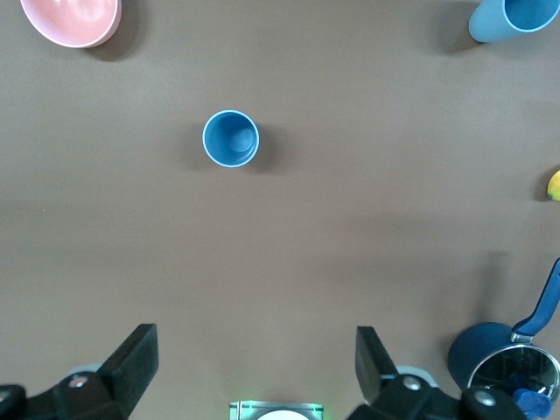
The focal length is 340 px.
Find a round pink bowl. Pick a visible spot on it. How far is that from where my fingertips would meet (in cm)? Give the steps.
Where the fingertips would meet: at (259, 334), depth ≈ 16.4 cm
Round pink bowl: at (74, 24), depth ≈ 51.3 cm
Forward = object depth - fingertip depth = 51.3 - 16.4 = 34.9 cm
Right of the fingertips ≈ -30.6 cm
Down from the fingertips ≈ -34.7 cm
Straight-line distance = sqrt(forward^2 + right^2 + down^2) = sqrt(34.9^2 + (-30.6)^2 + (-34.7)^2) = 58.0 cm
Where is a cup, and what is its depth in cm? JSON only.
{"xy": [230, 133], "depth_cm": 56.5}
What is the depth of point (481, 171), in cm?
59.1
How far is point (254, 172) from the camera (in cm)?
58.8
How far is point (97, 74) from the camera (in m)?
0.546
